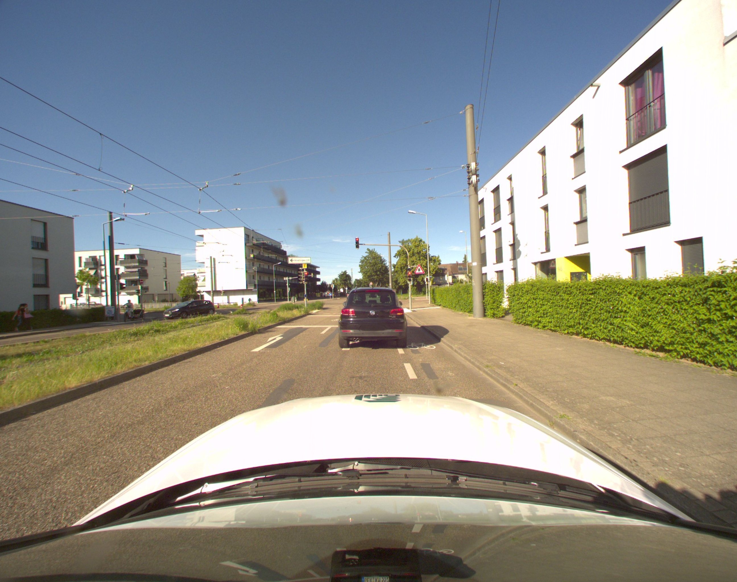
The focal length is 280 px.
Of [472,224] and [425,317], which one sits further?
[425,317]

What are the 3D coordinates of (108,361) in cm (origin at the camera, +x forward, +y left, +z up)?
(547, 526, -141)

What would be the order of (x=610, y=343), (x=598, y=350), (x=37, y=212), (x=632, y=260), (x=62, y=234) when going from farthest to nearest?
1. (x=62, y=234)
2. (x=37, y=212)
3. (x=632, y=260)
4. (x=610, y=343)
5. (x=598, y=350)

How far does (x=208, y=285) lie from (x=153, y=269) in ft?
58.0

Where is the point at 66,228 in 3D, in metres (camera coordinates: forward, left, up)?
(23.75, 26.45, 5.18)

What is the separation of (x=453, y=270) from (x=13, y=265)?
241ft

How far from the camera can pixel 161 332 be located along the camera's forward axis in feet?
40.1

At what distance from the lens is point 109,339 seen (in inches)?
403

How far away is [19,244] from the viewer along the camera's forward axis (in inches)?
805

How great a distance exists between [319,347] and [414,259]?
4500cm

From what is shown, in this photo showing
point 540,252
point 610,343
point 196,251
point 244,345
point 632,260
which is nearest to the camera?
point 610,343

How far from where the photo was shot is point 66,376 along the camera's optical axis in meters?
4.62

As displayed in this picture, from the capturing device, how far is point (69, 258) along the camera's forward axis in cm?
2388

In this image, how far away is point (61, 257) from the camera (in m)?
23.3

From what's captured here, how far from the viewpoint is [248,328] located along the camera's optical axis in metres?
10.3

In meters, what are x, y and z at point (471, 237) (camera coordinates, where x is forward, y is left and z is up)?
(13.00, -4.60, 2.41)

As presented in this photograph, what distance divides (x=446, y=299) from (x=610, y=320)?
515 inches

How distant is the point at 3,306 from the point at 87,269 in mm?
42132

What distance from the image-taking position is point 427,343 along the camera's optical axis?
8.09 m

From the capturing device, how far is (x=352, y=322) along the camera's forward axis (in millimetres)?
7017

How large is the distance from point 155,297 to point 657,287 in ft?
258

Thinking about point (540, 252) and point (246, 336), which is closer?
point (246, 336)

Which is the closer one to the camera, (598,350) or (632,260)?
(598,350)
